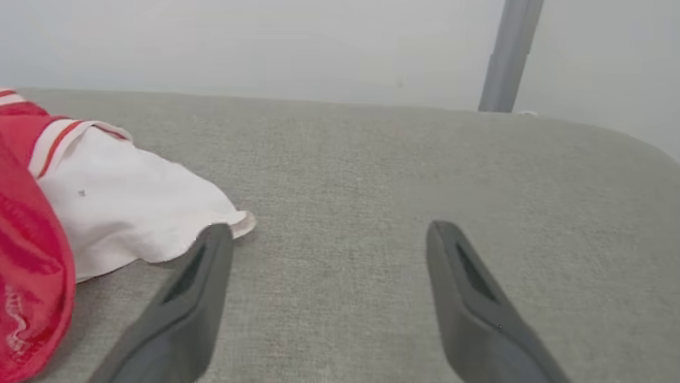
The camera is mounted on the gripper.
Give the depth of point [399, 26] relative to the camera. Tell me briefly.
It's roughly 533 millimetres from the lens.
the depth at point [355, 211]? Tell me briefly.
It's 275 millimetres away.
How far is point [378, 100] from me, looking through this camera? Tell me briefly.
587 millimetres, roughly.
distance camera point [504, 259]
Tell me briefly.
260 millimetres from the camera.
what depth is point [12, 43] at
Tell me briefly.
That's 520 millimetres.
